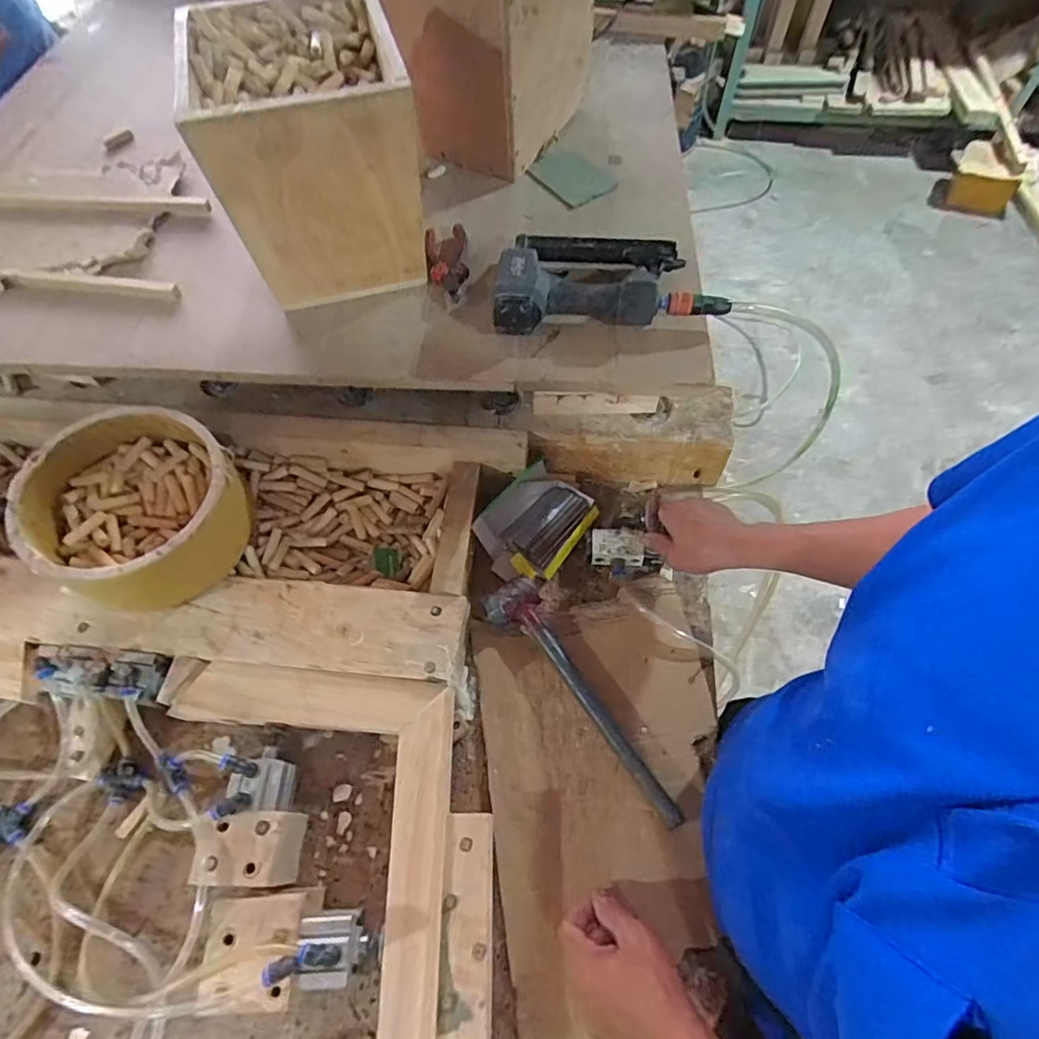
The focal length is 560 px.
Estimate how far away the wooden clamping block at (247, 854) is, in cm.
55.7
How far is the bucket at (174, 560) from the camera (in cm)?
66.0
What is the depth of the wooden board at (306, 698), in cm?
63.9
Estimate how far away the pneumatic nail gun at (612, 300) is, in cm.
70.0
